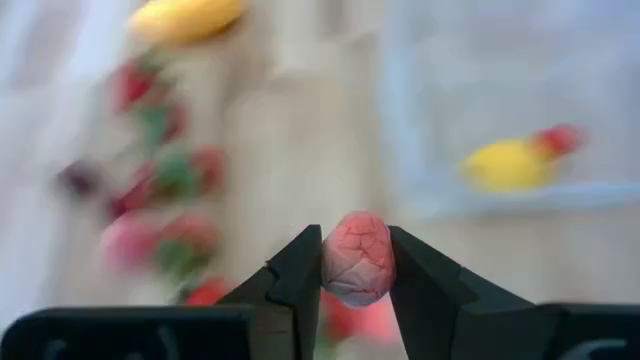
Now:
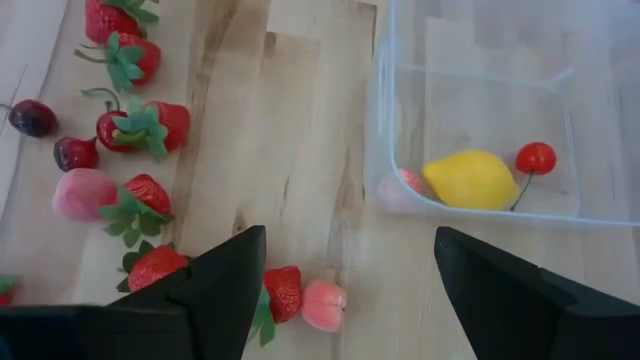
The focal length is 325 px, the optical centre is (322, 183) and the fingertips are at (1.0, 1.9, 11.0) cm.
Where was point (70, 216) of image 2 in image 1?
[117, 263]
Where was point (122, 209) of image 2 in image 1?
[167, 248]
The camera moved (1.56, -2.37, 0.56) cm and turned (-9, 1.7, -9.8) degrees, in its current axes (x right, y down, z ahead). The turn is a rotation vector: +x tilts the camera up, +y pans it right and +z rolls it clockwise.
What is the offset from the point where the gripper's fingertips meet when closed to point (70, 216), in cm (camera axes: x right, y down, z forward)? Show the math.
Same point in image 1: (117, 263)
Lens distortion: small
Corrected for the turn = (117, 263) rotated by (9, -1.7, 9.8) degrees = (101, 175)
Disparity in y = 175 − 216 = -41 px
Pixels from centre = 175 − 183 = -8 px
Depth = (focal length × move down − pixels from centre × move ahead) / disparity = (325 × (-2.37) − (-8) × 0.56) / (-41) = (-770.25 − (-4.48)) / (-41) = -765.77 / (-41) = 18.7 cm
Right of the camera ≈ -14.7 cm
Down from the camera ≈ 1.9 cm
From the fingertips = (right, down, depth) − fingertips = (-14.7, 1.9, 18.7) − (1.0, 1.9, 11.0) = (-15.7, 0.0, 7.7) cm
If I closed now, would that point be between the fingertips? no
